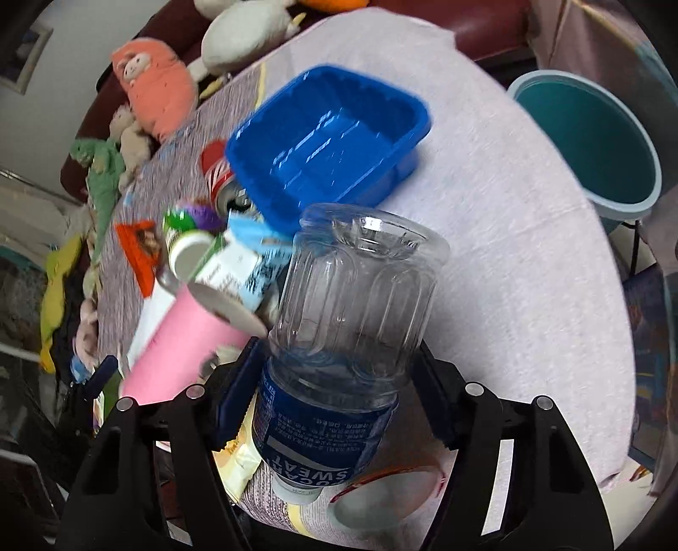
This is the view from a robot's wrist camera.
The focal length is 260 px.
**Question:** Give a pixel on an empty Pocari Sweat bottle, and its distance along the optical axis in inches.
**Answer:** column 352, row 305, 3.2 inches

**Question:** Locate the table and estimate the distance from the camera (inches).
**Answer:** column 507, row 254, 5.2 inches

